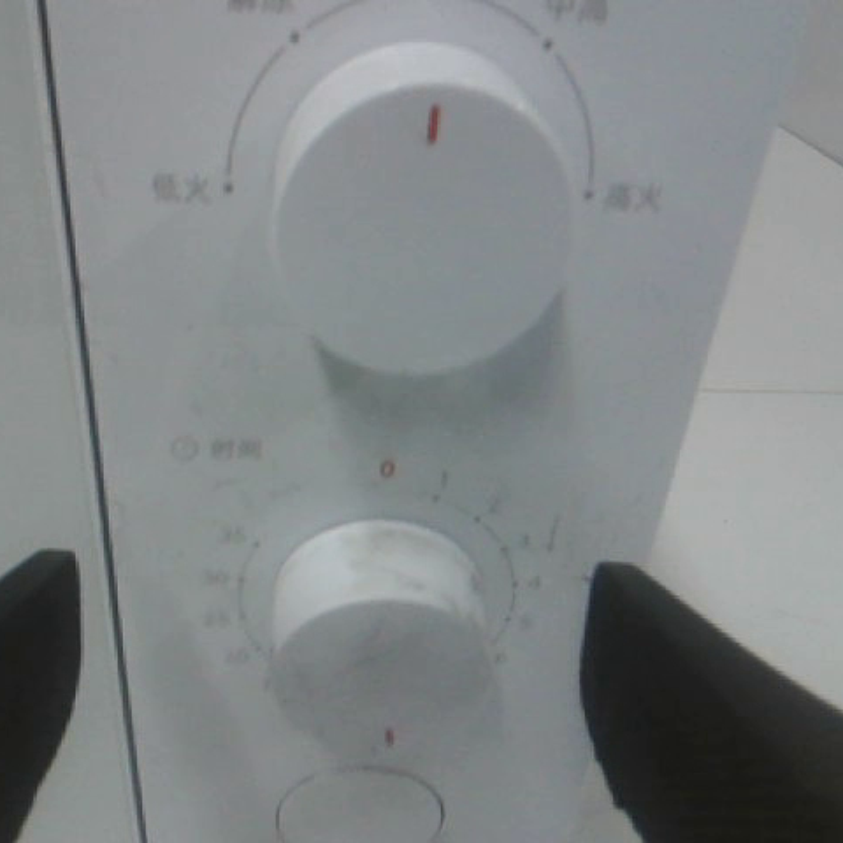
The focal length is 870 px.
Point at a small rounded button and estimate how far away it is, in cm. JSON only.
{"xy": [362, 812], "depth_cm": 18.3}
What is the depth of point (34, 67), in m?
0.109
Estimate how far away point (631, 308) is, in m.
0.127
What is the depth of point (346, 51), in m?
0.108
